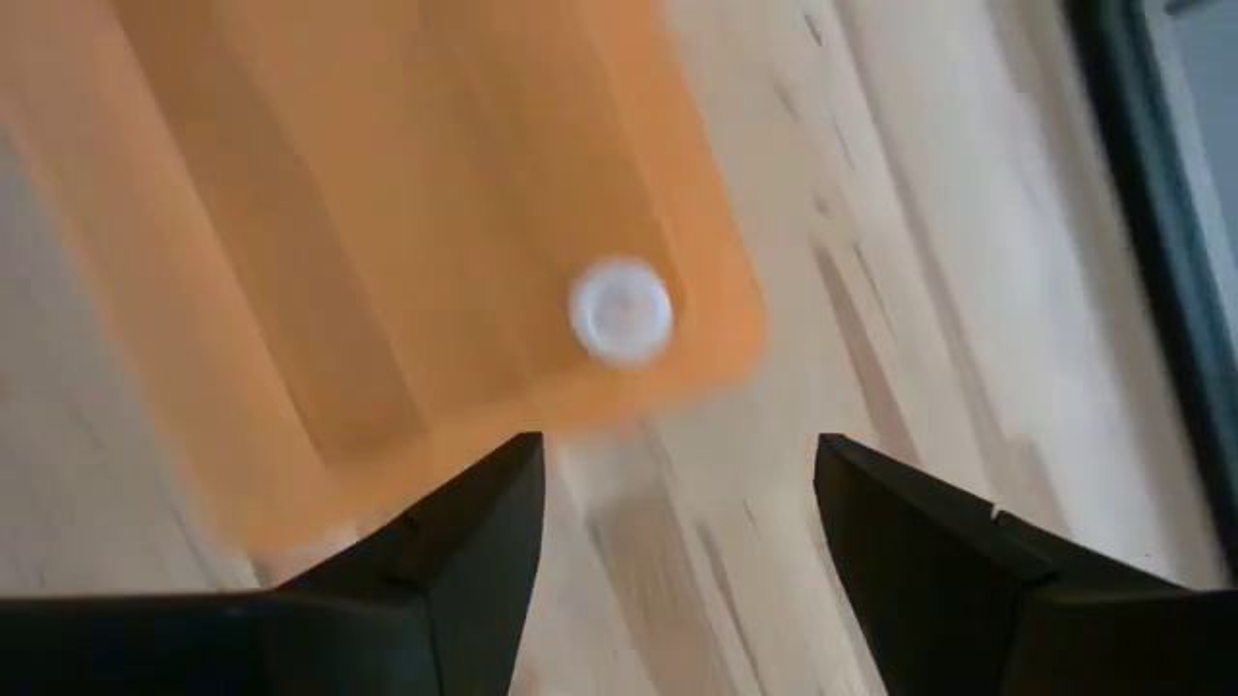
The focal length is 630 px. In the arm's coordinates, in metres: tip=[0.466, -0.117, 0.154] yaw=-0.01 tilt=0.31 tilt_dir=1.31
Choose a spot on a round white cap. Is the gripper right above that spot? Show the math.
Round white cap: at (621, 300)
Where the gripper would land: (622, 374)
Offset right in the picture ≈ -0.005 m
Offset up in the picture ≈ 0.030 m
Picture right, in the arm's axes = (cos(yaw), sin(yaw)) = (cos(-0.01), sin(-0.01)) = (1.000, -0.010)
Picture up, in the arm's axes = (-sin(yaw), cos(yaw)) = (0.010, 1.000)
Move = offset right × picture right + offset up × picture up = -0.005 × (1.000, -0.010) + 0.030 × (0.010, 1.000) = (-0.005, 0.030) m
New position = tip + move = (0.466, -0.117) + (-0.005, 0.030) = (0.461, -0.087) m
Distance to move = √((-0.005)² + 0.030²) = 0.030 m
Lined up (within 0.02 m)? 0.030 ≥ 0.02, so no
